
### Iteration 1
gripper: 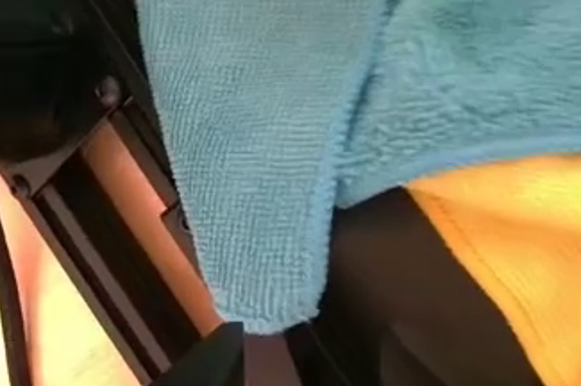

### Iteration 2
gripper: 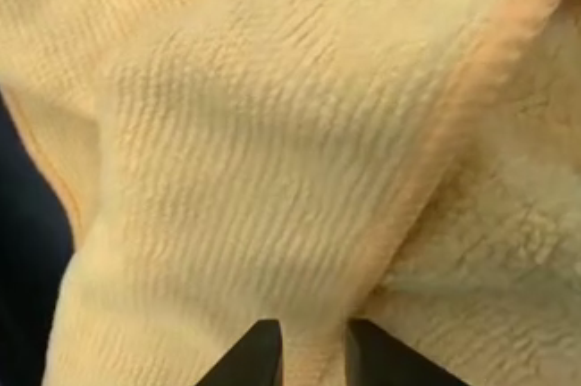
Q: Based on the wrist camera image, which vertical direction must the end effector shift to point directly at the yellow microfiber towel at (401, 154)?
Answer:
Up
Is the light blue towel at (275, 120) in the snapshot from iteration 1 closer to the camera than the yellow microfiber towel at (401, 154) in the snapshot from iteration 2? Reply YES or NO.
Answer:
NO
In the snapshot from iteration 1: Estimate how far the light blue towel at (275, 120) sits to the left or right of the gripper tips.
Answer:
0.007 m to the left
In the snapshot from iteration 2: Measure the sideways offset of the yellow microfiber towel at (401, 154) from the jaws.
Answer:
0.010 m to the right
